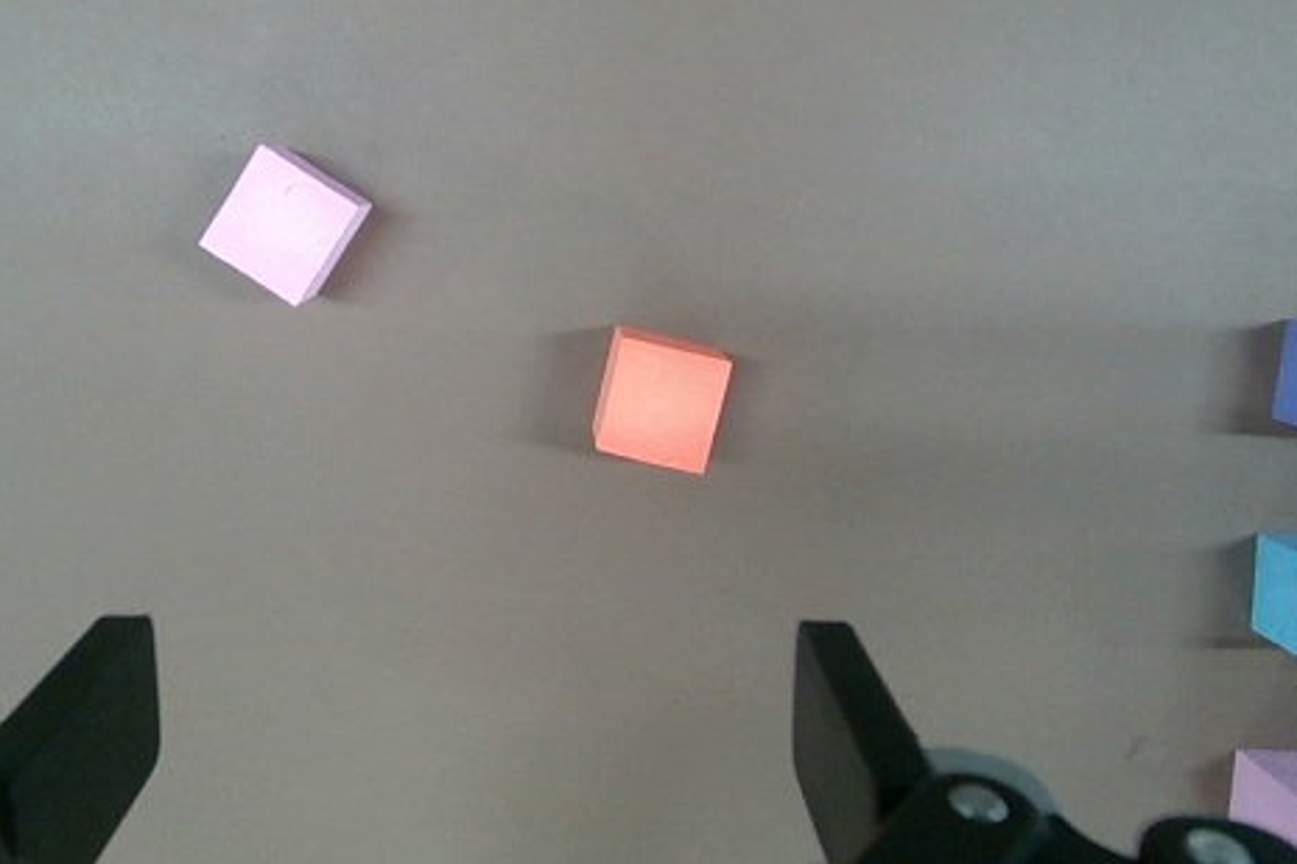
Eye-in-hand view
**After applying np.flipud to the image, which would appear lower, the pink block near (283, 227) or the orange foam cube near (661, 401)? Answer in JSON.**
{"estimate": "the pink block"}

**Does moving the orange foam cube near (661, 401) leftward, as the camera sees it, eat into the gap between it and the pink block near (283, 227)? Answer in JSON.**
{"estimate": "yes"}

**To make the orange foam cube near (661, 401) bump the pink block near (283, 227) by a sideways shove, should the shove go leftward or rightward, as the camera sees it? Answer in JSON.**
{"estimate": "leftward"}

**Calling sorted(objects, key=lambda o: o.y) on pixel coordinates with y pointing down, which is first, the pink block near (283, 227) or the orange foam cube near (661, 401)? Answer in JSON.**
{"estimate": "the pink block"}

